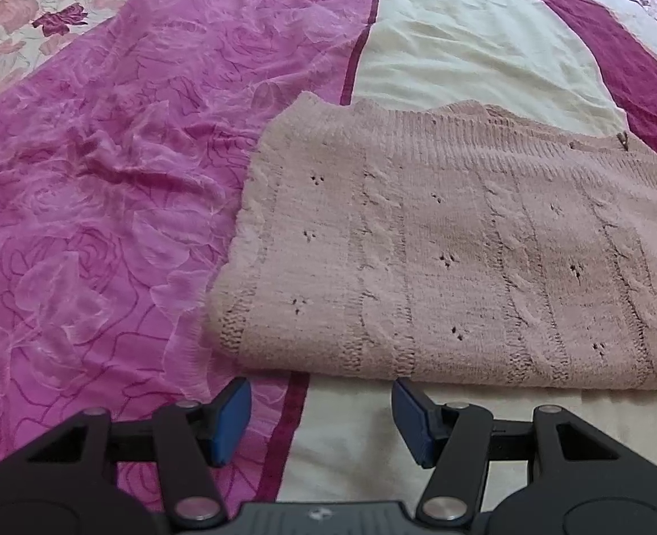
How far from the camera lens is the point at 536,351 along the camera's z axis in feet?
0.576

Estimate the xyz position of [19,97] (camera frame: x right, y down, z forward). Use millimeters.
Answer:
(-338, -192, 346)

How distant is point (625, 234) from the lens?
0.217 meters

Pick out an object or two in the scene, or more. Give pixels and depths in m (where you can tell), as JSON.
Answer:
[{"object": "pale pink cable-knit sweater", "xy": [486, 257]}, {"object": "striped bedspread", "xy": [48, 252], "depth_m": 0.230}]

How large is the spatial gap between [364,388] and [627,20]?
2.923 feet

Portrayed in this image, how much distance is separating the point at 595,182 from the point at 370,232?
0.170 meters

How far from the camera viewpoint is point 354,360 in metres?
0.172

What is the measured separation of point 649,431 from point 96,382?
0.279m

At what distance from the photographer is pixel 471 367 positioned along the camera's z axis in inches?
6.77

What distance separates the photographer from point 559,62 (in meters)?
0.402

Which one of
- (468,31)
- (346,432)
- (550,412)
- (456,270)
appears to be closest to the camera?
(550,412)

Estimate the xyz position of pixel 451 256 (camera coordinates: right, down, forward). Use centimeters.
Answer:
(6.7, -0.6, 22.2)

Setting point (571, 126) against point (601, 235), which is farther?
point (571, 126)

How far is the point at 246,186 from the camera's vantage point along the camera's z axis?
240 millimetres

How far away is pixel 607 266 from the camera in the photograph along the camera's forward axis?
208 mm

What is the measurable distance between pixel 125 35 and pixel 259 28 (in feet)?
0.521

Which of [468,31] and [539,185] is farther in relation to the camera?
[468,31]

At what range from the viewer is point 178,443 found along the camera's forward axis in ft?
0.255
